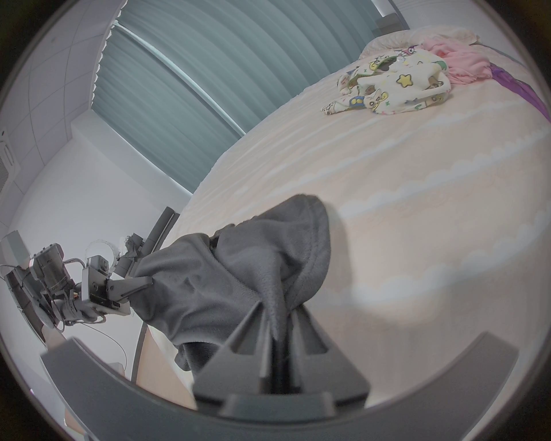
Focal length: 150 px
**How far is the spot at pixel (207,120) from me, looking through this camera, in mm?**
1421 mm.

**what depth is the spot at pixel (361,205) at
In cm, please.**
12.9 cm.

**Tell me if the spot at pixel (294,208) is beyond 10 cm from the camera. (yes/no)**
Yes.

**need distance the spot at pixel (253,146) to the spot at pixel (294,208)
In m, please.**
0.561 m.

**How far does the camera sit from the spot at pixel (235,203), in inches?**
13.3 in.

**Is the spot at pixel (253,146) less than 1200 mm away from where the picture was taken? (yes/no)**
Yes.

